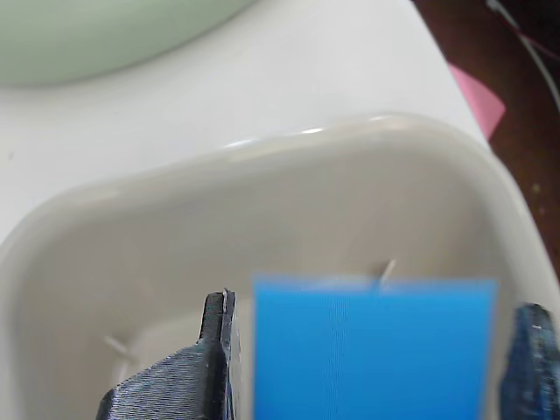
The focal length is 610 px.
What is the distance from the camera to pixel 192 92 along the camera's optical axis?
0.321 m

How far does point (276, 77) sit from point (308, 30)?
0.135 ft

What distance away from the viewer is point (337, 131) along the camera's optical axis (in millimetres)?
217

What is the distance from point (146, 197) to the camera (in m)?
0.210

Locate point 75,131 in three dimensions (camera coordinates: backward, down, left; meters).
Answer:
(-0.309, -0.044, 0.121)

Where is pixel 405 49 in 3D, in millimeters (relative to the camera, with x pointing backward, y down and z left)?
(-337, -95, -64)

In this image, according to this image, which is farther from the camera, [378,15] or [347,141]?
[378,15]

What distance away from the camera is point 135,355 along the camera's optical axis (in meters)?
0.259

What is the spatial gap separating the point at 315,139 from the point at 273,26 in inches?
6.01

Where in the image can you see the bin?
(263, 227)

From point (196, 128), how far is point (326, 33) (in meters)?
0.098

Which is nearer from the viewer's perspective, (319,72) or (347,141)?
(347,141)

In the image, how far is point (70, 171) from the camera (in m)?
0.298

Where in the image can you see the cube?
[375, 351]

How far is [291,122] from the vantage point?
1.024 feet

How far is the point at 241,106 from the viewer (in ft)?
1.039

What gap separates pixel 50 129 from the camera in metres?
0.309

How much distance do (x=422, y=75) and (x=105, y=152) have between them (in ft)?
0.589
